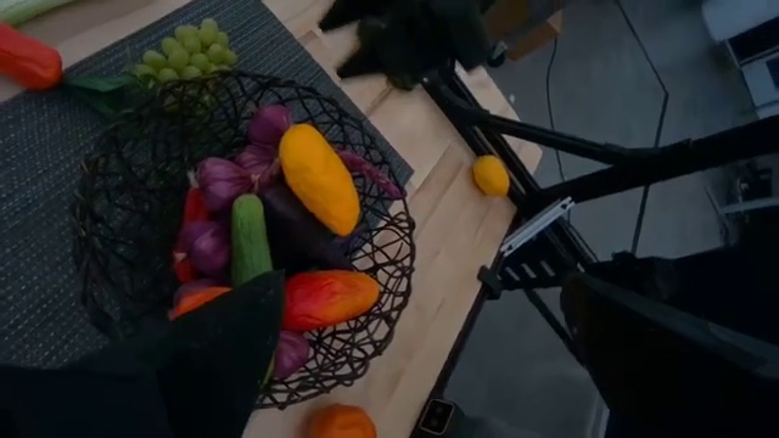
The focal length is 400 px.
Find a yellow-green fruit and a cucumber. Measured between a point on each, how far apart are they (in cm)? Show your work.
Yellow-green fruit: at (491, 175), depth ≈ 68.2 cm
Cucumber: at (252, 263), depth ≈ 34.1 cm
Difference in the image plane ≈ 31.4 cm
Depth difference = 68.2 − 34.1 = 34.1 cm
Distance = √(difference in the image plane² + depth difference²) = √(31.4² + 34.1²) = 46.4 cm
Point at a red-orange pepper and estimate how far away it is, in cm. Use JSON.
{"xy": [31, 61], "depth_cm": 33.4}
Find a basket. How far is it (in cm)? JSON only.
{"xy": [185, 127], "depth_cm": 38.7}
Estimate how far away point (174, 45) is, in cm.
39.3
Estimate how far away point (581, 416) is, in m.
2.22
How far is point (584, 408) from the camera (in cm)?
226.3
